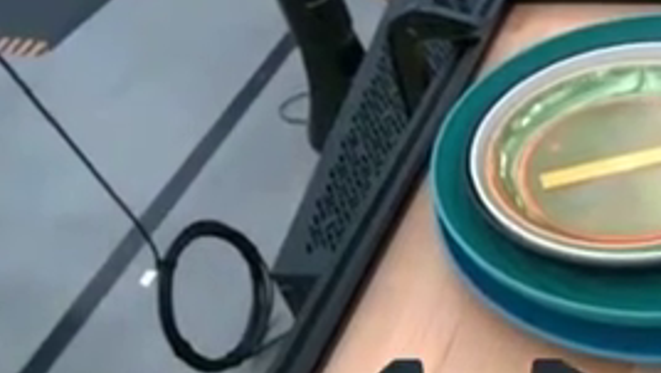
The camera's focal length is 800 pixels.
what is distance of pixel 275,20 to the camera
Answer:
2.56 metres
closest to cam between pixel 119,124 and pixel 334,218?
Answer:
Pixel 334,218
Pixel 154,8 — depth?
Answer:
2.86 metres
